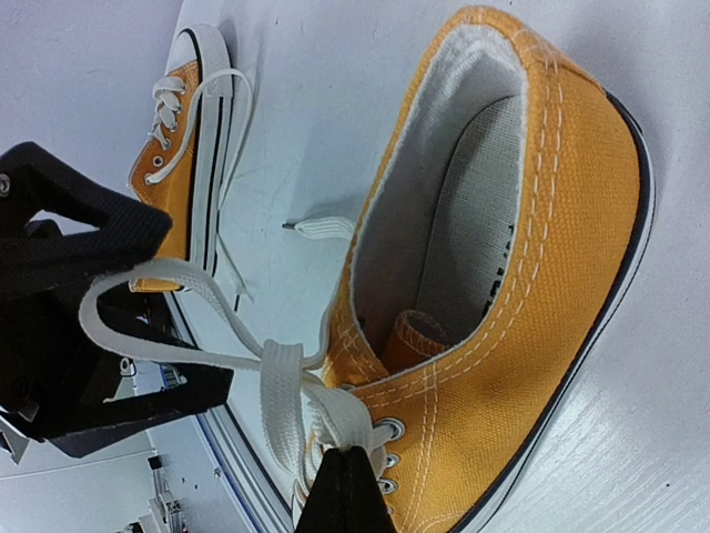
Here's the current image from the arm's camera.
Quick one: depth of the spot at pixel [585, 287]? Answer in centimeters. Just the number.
7.0
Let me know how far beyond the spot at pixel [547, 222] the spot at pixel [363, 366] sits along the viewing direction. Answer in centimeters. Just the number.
3.9
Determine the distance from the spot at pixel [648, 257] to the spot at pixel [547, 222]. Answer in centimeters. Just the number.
6.2
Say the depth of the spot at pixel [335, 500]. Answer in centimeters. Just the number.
6.9
